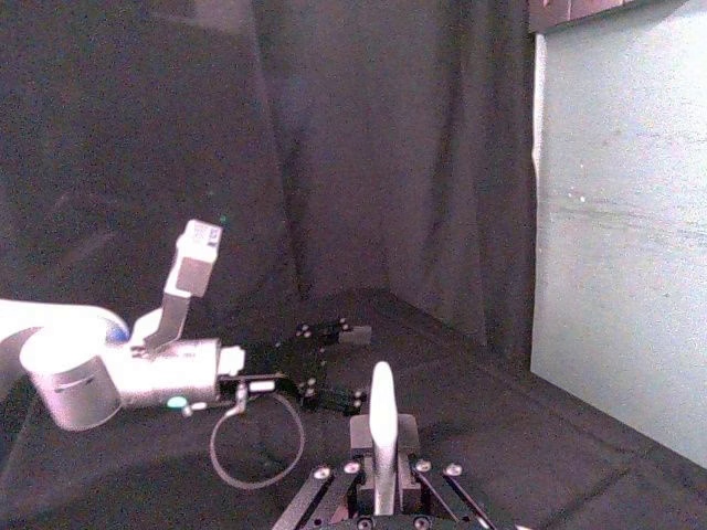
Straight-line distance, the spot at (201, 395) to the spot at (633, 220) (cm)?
71.1 cm
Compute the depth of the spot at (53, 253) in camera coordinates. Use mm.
729 mm
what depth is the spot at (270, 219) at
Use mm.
830 mm
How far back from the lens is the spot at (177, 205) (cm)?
76.9 cm
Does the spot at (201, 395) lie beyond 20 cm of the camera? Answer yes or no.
yes
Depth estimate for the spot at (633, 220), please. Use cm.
71.7 cm
